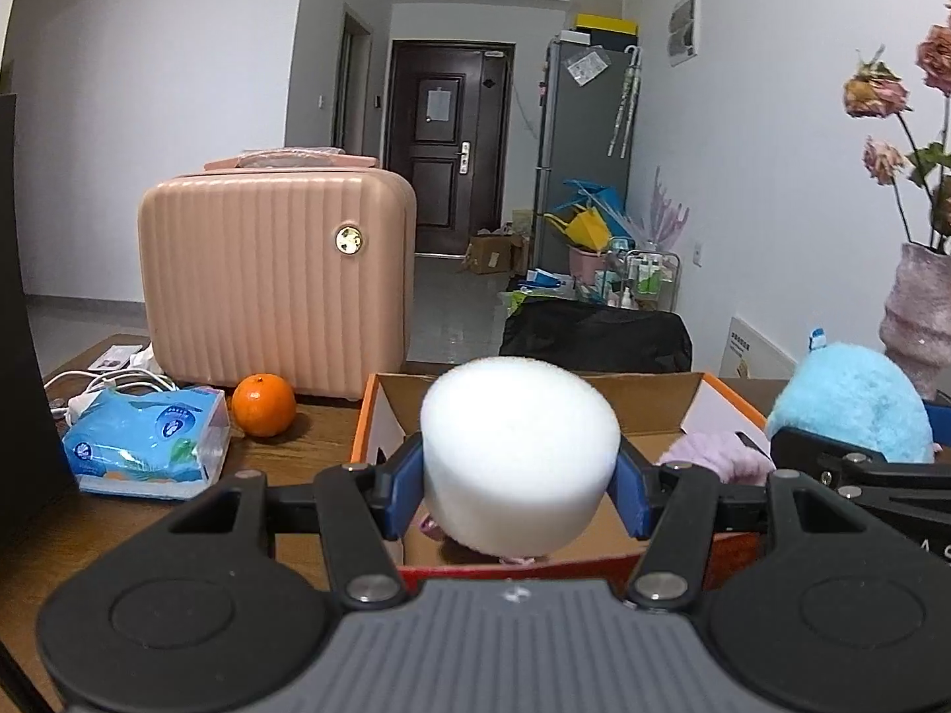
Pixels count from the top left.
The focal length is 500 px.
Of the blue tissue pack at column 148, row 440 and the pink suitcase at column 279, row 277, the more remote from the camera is the pink suitcase.
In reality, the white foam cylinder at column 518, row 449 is 5.0 centimetres wide.
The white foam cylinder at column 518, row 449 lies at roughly 12.0 centimetres from the camera.
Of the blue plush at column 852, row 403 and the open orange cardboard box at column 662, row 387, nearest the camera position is the blue plush.
